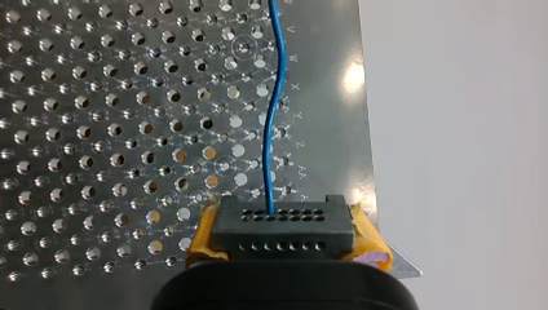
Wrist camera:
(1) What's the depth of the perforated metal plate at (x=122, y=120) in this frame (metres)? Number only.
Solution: 0.261
